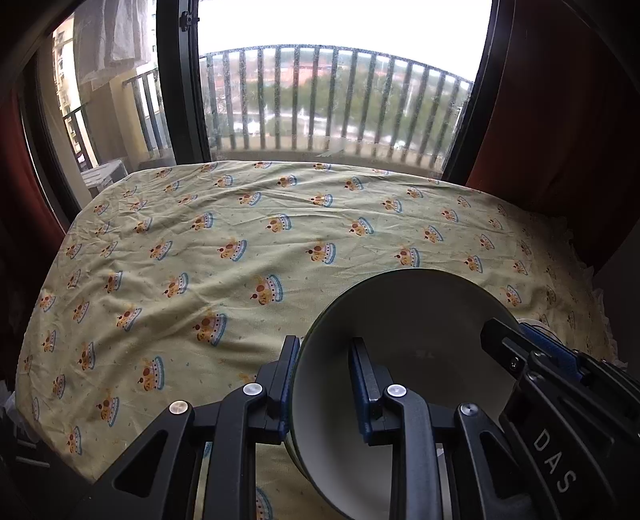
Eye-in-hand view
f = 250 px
camera-to-table located at column 200, row 240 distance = 12.3 in
closest between the point at column 259, row 221 and the point at column 432, row 367 = the point at column 432, row 367
distance the large dark-rimmed bowl located at column 400, row 320 to the table located at column 200, row 240 = 11.5 in
